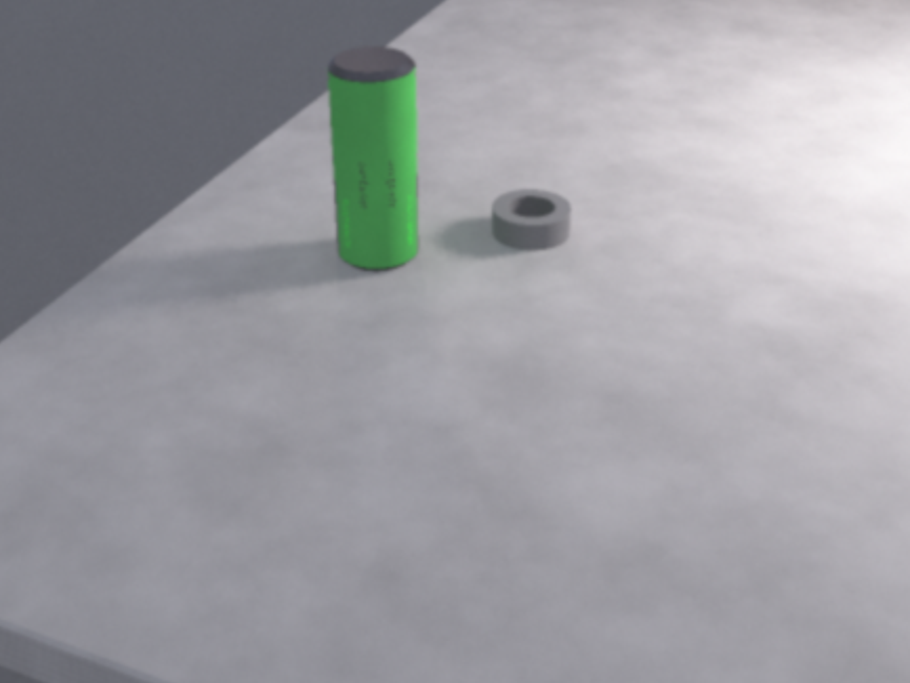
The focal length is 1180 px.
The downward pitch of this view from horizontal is 34°.
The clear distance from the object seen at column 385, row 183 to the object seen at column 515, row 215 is 5.3 cm.
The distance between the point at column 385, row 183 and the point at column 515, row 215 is 10.3 cm.
